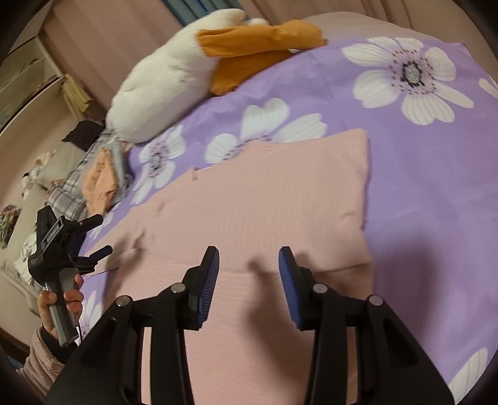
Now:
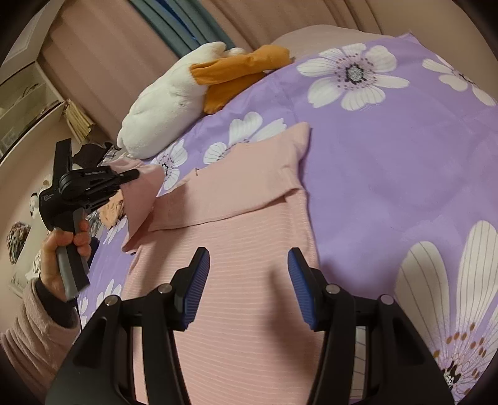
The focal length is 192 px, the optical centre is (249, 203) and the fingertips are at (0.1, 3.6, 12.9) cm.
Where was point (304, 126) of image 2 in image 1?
[362, 137]
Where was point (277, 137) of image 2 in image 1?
[318, 145]
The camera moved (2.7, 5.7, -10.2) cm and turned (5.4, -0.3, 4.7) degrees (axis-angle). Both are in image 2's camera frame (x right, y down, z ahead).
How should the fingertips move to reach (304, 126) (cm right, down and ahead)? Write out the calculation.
Same point in image 1: (362, 137)
Lens distortion: too large to triangulate
Depth ≈ 27.0 cm
Right of the camera ≈ 8.4 cm
Down from the camera ≈ -11.9 cm
Offset = (right, down, depth) − fingertips = (8.4, -11.9, 27.0) − (0.1, 3.6, 12.9) = (8.3, -15.5, 14.1) cm
Would the fingertips close on that exact spot? no
